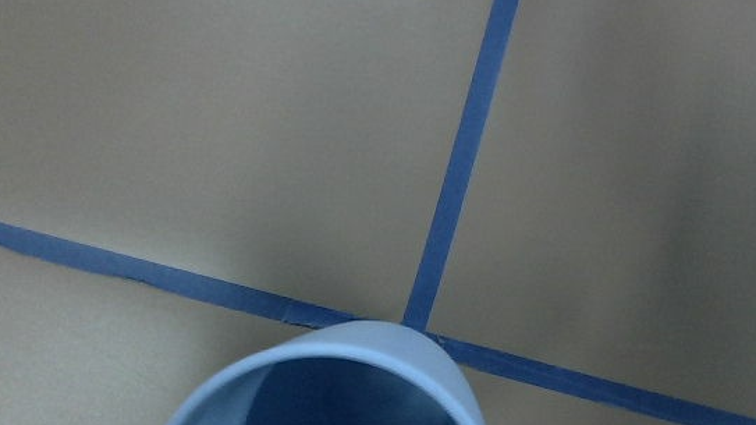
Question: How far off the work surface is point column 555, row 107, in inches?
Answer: 0.0in

